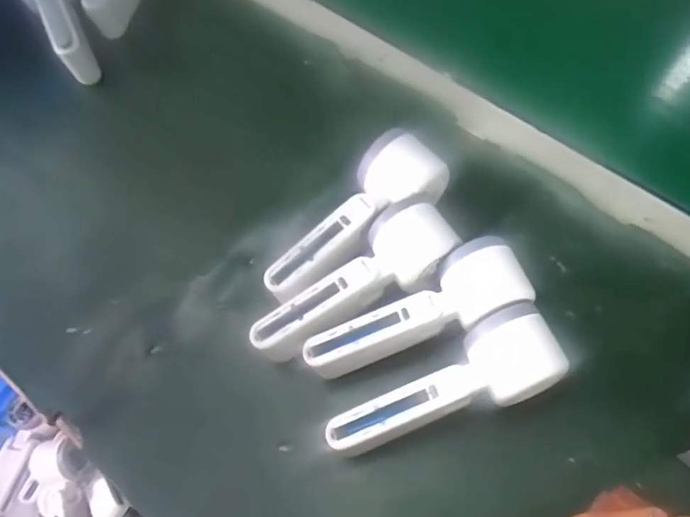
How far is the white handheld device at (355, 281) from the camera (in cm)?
39.0
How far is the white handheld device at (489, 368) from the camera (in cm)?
37.0
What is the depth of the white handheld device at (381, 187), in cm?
41.3
